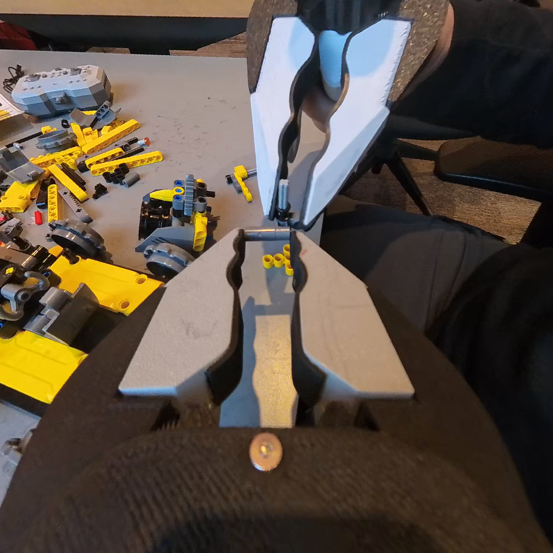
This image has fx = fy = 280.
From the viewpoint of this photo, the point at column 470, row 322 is 22 centimeters away.
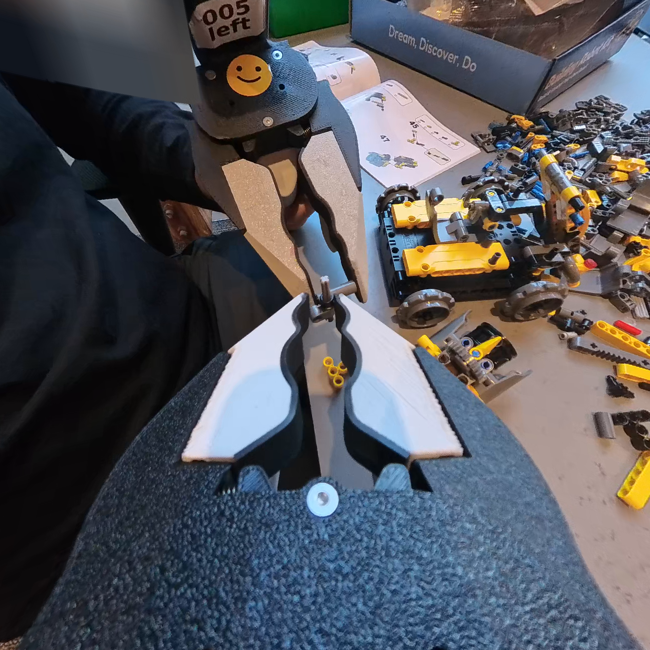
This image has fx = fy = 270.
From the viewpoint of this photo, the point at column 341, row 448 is 18 centimeters away.
